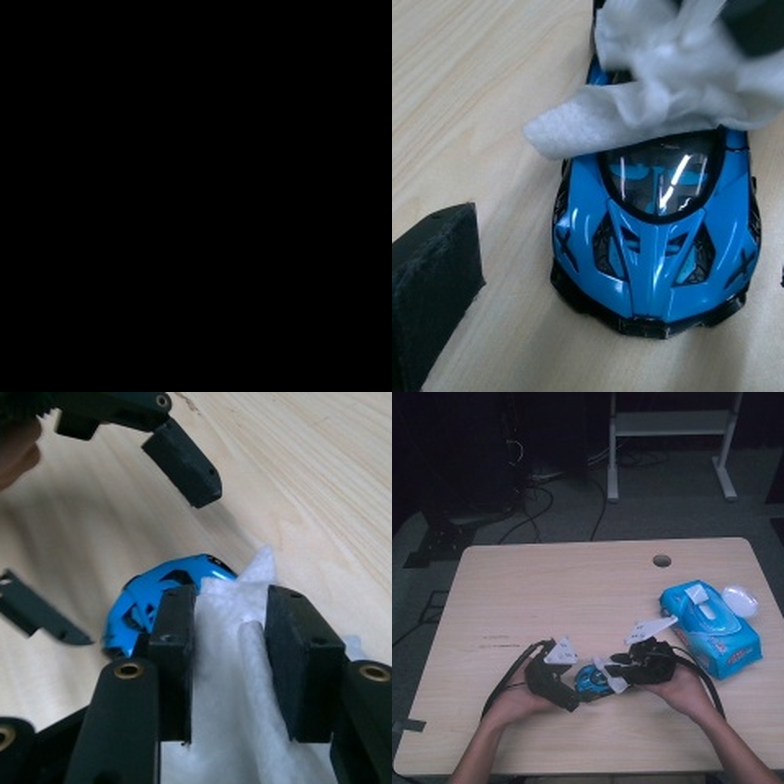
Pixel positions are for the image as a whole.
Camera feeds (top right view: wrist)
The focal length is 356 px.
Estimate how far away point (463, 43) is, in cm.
18.9
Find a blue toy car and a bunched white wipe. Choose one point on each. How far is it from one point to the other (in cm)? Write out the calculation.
Blue toy car: pixel (659, 237), depth ~ 11.4 cm
Bunched white wipe: pixel (711, 90), depth ~ 10.7 cm
Difference in the image plane ~ 4.7 cm
Depth difference = 11.4 - 10.7 = 0.7 cm
Distance = sqrt(difference in the image plane**2 + depth difference**2) = sqrt(4.7**2 + 0.7**2) = 4.8 cm
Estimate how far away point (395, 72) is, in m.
0.180
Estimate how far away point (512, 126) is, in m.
0.163
